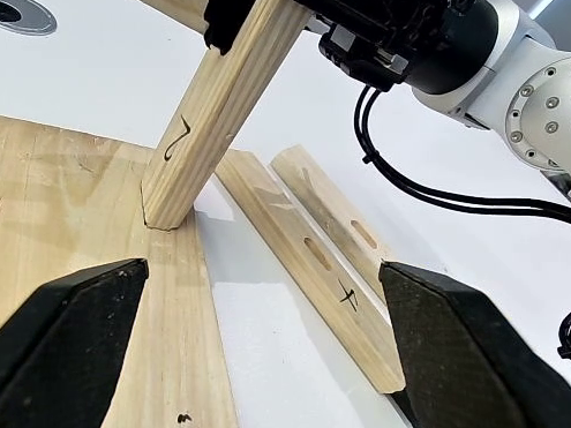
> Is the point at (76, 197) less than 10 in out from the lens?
Yep.
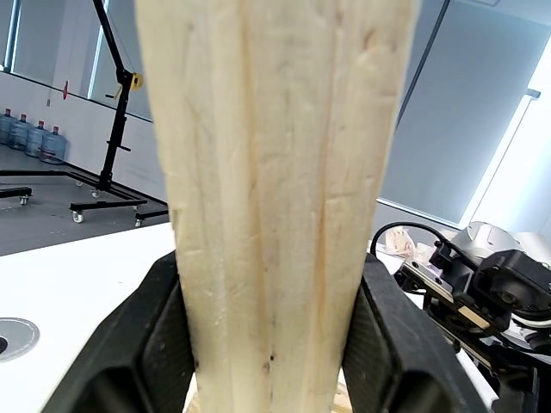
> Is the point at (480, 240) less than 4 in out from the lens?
Nope.
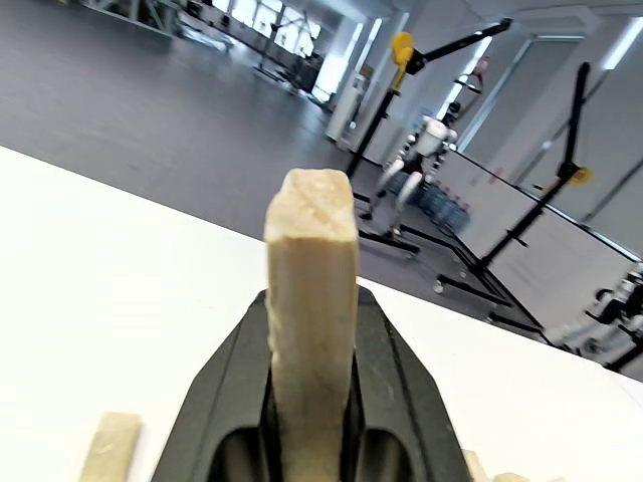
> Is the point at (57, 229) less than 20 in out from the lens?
Yep.
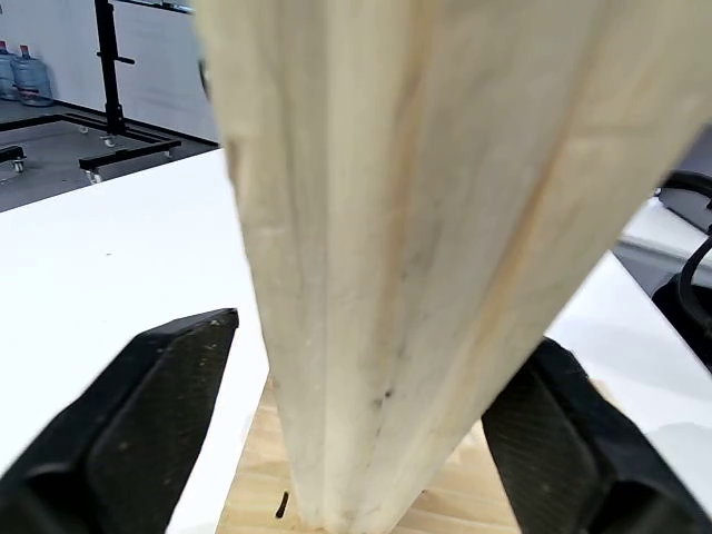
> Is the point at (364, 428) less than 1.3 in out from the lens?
Nope.
